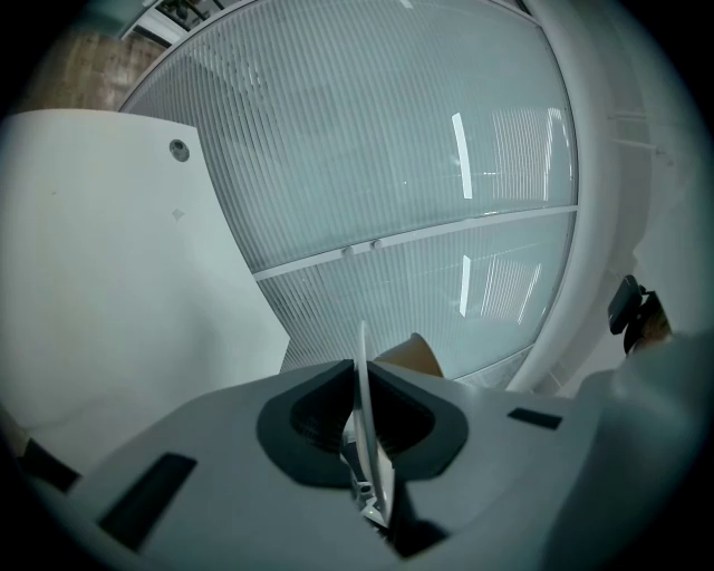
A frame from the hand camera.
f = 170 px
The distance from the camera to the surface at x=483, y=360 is 102.7 centimetres.
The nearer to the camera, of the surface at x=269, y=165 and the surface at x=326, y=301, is the surface at x=269, y=165.
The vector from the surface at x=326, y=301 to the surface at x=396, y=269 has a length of 30.7 centimetres.
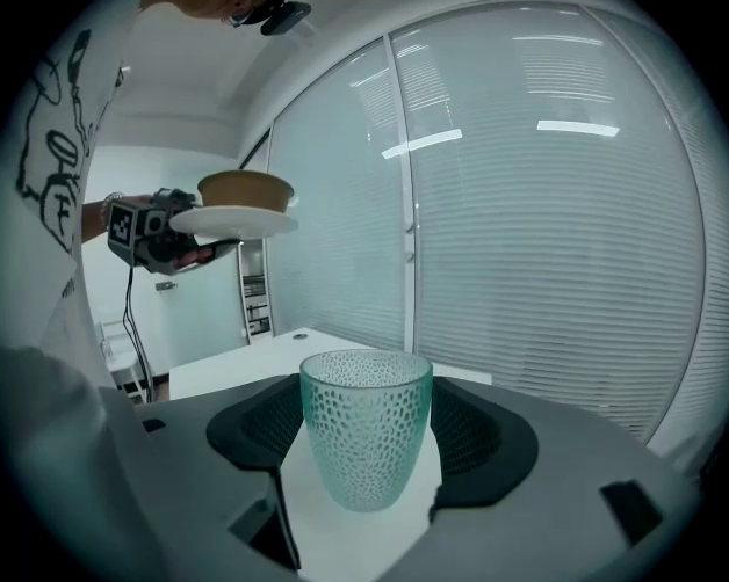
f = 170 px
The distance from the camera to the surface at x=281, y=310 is 117.6 centimetres.
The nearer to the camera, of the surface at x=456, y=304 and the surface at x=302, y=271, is the surface at x=456, y=304.
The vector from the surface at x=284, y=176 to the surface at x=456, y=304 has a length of 124.9 centimetres.
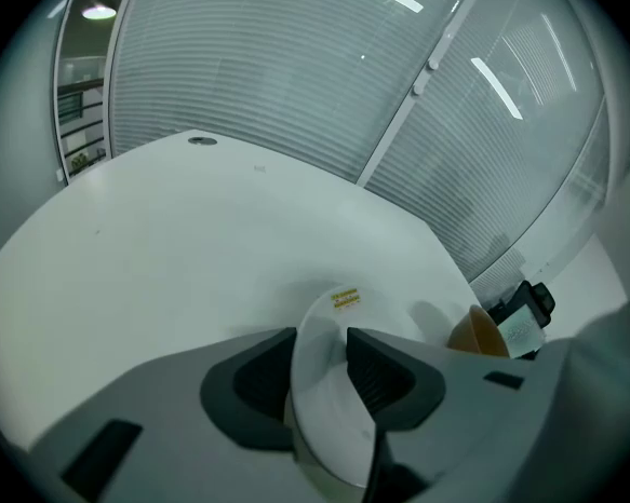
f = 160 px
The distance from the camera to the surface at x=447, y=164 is 44.5 centimetres.
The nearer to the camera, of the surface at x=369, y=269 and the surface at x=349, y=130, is the surface at x=369, y=269.
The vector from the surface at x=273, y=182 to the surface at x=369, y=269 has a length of 21.2 centimetres.
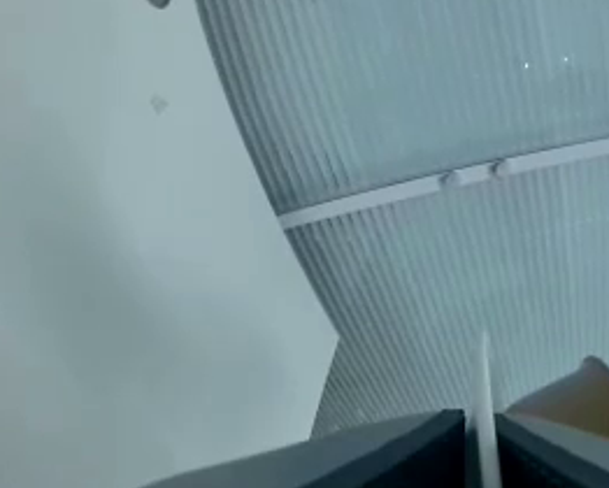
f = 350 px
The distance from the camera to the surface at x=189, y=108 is 53.0 centimetres.
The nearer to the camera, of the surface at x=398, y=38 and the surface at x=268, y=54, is the surface at x=398, y=38.
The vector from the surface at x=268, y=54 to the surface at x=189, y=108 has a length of 21.2 centimetres.
